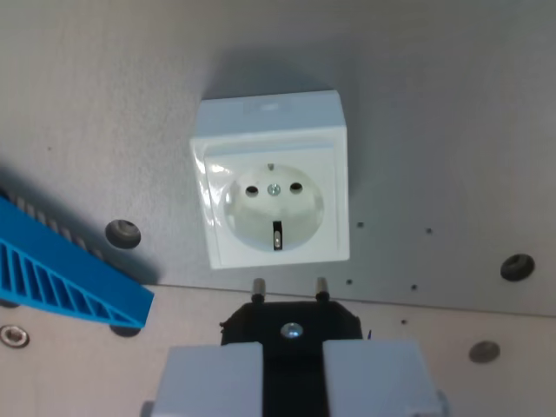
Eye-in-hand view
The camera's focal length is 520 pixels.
true distance point (201, 62) to point (59, 258): 11.4 centimeters
depth of point (451, 48): 23.3 centimeters
nearer of point (194, 231) and point (201, 62): point (201, 62)
point (360, 129) depth: 25.0 centimeters
point (360, 129) ↔ point (451, 48) distance: 5.2 centimeters
point (506, 121) camera depth: 24.9 centimeters
point-to-point distance point (194, 231)–point (314, 43): 11.2 centimeters
